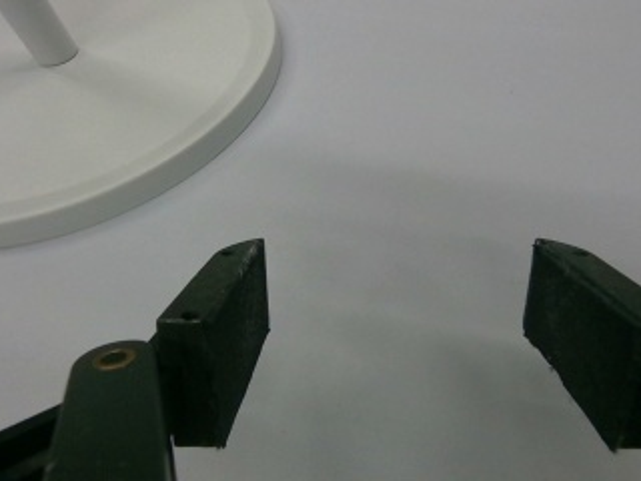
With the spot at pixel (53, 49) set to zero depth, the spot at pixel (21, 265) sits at -5 centimetres.
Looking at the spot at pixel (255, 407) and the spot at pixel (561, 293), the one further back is the spot at pixel (255, 407).
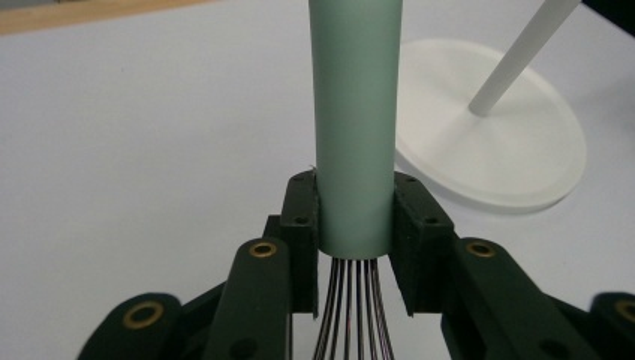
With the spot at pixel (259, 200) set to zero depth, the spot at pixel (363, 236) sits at -15 centimetres.
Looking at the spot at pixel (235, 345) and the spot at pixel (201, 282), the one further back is the spot at pixel (201, 282).
